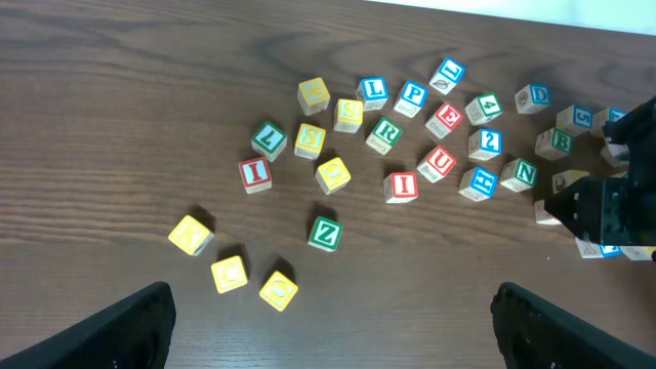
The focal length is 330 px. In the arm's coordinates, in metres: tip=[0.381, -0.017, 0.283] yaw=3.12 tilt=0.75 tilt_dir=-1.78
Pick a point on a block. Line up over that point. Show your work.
Block: pixel (279, 290)
Spot straight below the gripper: (284, 286)
Offset right in the image ≈ -0.005 m
Offset up in the image ≈ -0.004 m
Image right, in the arm's axes = (cos(yaw), sin(yaw)) = (cos(3.12), sin(3.12)) = (-1.000, 0.022)
Image up, in the arm's axes = (-sin(yaw), cos(yaw)) = (-0.022, -1.000)
Move = offset right · image right + offset up · image up = -0.005 · (-1.000, 0.022) + (-0.004) · (-0.022, -1.000) = (0.005, 0.004) m
Target = tip + move = (0.381, -0.017) + (0.005, 0.004) = (0.386, -0.013) m
Distance to move = √(0.005² + 0.004²) = 0.006 m
Already lined up (within 0.02 m)? 0.006 < 0.02, so yes
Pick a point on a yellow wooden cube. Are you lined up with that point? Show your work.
Yellow wooden cube: pixel (229, 272)
Spot straight below the gripper: (284, 286)
Offset right in the image ≈ -0.055 m
Offset up in the image ≈ 0.014 m
Image right, in the arm's axes = (cos(yaw), sin(yaw)) = (cos(3.12), sin(3.12)) = (-1.000, 0.022)
Image up, in the arm's axes = (-sin(yaw), cos(yaw)) = (-0.022, -1.000)
Move = offset right · image right + offset up · image up = -0.055 · (-1.000, 0.022) + 0.014 · (-0.022, -1.000) = (0.055, -0.015) m
Target = tip + move = (0.381, -0.017) + (0.055, -0.015) = (0.436, -0.032) m
Distance to move = √(0.055² + (-0.015)²) = 0.057 m
Lined up (within 0.02 m)? 0.057 ≥ 0.02, so no
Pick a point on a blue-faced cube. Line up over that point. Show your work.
Blue-faced cube: pixel (372, 93)
Spot straight below the gripper: (284, 286)
Offset right in the image ≈ 0.097 m
Offset up in the image ≈ 0.229 m
Image right, in the arm's axes = (cos(yaw), sin(yaw)) = (cos(3.12), sin(3.12)) = (-1.000, 0.022)
Image up, in the arm's axes = (-sin(yaw), cos(yaw)) = (-0.022, -1.000)
Move = offset right · image right + offset up · image up = 0.097 · (-1.000, 0.022) + 0.229 · (-0.022, -1.000) = (-0.102, -0.227) m
Target = tip + move = (0.381, -0.017) + (-0.102, -0.227) = (0.279, -0.244) m
Distance to move = √((-0.102)² + (-0.227)²) = 0.249 m
Already lined up (within 0.02 m)? 0.249 ≥ 0.02, so no
